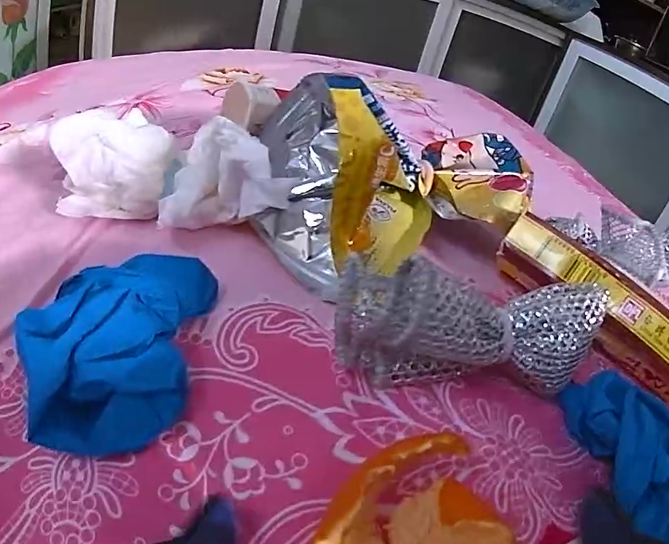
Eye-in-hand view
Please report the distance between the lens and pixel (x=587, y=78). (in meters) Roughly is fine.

1.17 m.

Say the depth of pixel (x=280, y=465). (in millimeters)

120 mm.

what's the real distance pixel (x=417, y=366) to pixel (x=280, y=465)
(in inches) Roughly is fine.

2 in.

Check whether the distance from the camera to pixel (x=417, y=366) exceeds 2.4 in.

Yes.

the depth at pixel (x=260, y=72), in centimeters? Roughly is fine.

47 cm.

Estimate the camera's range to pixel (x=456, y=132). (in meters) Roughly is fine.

0.43 m.

